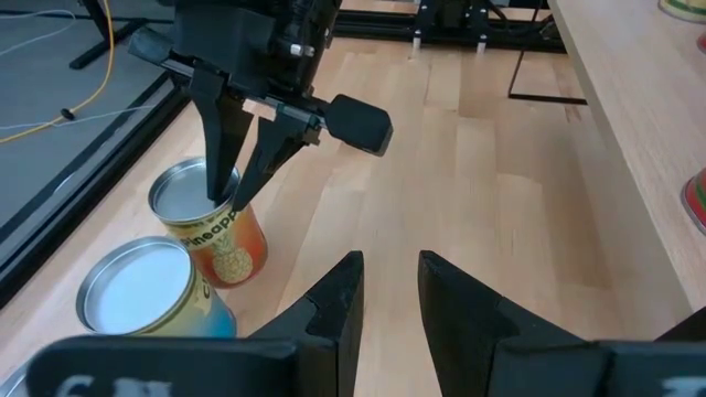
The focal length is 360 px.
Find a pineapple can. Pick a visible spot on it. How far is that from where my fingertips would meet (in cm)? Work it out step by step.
Where the fingertips would meet: at (389, 264), depth ≈ 11.0 cm
Pineapple can: at (210, 225), depth ≈ 25.5 cm
Forward = object depth - fingertip depth = 25.5 - 11.0 = 14.5 cm
Right of the fingertips ≈ -11.5 cm
Down from the fingertips ≈ -0.2 cm
Distance = √(forward² + right² + down²) = √(14.5² + (-11.5)² + (-0.2)²) = 18.5 cm
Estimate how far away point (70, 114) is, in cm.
196.1
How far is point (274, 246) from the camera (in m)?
0.350
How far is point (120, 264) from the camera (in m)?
0.229
